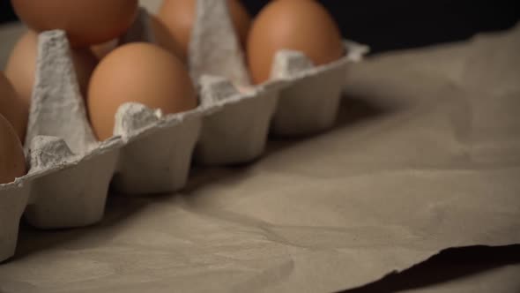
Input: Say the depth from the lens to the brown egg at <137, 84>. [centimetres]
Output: 48.3 cm
